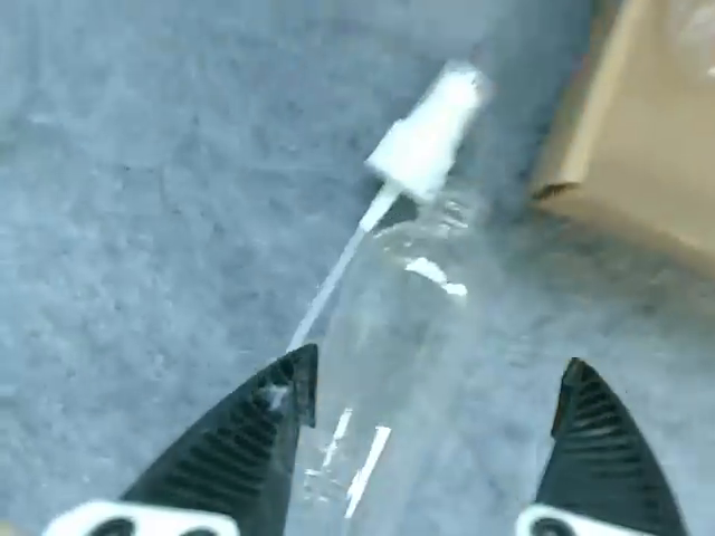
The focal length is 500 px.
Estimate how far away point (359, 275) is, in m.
0.172
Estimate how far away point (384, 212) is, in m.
0.170
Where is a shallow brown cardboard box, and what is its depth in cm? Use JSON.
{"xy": [627, 164], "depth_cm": 16.1}
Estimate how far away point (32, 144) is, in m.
0.181
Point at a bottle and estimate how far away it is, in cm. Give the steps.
Location: (398, 345)
Opposite edges: (323, 342), (456, 385)
Size in pixels = √((456 - 323)² + (385 - 342)²) = 140 px
Real size ≈ 4.8 cm
Distance from the camera = focal length × real size / size in pixels = 500 × 4.8 / 140 = 17.1 cm
